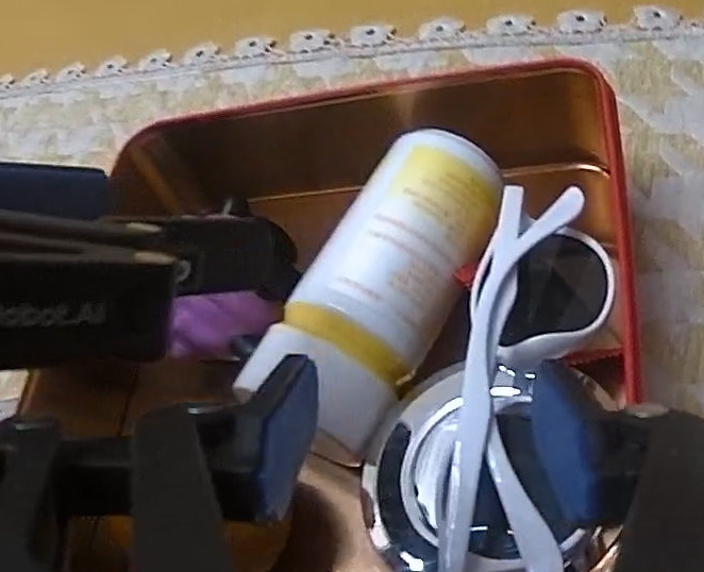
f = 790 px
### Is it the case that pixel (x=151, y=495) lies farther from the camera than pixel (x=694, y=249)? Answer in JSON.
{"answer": false}

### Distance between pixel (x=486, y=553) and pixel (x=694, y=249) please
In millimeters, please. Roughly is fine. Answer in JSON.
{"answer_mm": 140}

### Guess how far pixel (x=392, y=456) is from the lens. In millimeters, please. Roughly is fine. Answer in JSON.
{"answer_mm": 213}

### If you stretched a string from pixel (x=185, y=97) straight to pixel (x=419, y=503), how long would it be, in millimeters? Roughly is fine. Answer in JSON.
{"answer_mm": 283}

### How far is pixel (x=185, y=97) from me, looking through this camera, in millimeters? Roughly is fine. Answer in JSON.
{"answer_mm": 411}

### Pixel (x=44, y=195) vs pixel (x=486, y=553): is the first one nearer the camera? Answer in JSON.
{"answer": false}

